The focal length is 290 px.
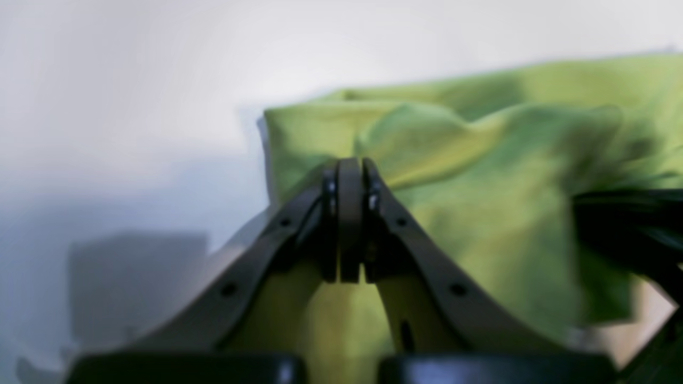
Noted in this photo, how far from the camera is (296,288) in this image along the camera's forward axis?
0.086 metres

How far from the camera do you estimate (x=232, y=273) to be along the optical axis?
6.7 centimetres

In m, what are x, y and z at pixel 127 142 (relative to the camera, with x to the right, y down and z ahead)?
(-0.088, -0.021, 0.116)

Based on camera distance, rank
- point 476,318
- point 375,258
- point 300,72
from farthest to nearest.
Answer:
point 300,72 → point 375,258 → point 476,318

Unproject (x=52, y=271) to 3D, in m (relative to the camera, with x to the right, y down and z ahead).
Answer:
(-0.116, 0.030, 0.112)

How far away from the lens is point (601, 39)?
18.4 cm

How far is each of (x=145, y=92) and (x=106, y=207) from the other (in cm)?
4.9

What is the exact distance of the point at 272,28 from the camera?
12.9 centimetres

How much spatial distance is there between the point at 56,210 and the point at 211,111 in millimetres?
71

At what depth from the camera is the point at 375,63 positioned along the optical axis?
0.142 meters

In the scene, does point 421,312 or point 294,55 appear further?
point 294,55

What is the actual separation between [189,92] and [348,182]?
79mm

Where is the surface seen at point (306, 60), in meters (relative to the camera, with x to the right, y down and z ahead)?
(-0.019, -0.062, 0.133)

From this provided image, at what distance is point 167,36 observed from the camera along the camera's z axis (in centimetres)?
11.7

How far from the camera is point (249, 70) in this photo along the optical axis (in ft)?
0.418

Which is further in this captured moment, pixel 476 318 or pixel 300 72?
pixel 300 72

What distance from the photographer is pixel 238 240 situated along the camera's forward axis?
0.128m

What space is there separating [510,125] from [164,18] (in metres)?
0.169

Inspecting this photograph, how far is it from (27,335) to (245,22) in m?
0.153

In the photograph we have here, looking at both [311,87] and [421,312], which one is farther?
[311,87]

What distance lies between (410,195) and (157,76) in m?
0.121

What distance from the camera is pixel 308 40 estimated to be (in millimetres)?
133

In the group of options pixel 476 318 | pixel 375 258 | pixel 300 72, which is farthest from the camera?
pixel 300 72
